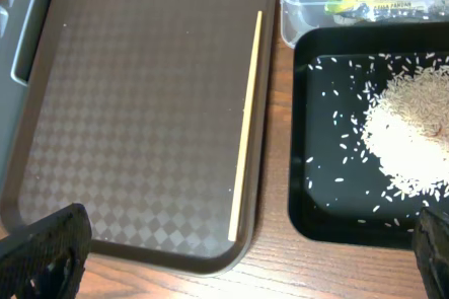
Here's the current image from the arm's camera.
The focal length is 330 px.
left or right for the dark brown plastic serving tray at <130, 135> Left.
left or right for the shallow black rectangular tray at <329, 204> Right.
What is the lateral distance, with direction, from the gripper tips to the thin wooden chopstick? Answer in m. 0.008 metres to the left.
remaining TCP advance to the thin wooden chopstick? Answer in m. 0.196 metres.
What distance along the pointing axis separates the jaws from the dark brown plastic serving tray at <130, 135>? Answer in m. 0.251 metres.
how far ahead of the gripper tips is the shallow black rectangular tray at <329, 204> along its axis
Answer in m. 0.166 metres.
